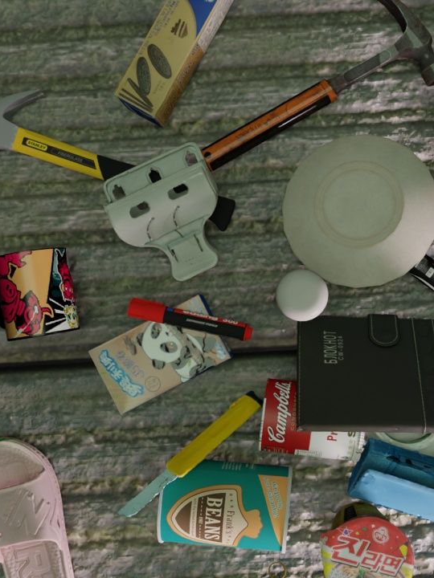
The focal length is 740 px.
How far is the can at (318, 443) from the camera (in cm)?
86.7
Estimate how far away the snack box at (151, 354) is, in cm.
89.1
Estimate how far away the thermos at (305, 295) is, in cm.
79.6
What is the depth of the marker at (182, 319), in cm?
86.3
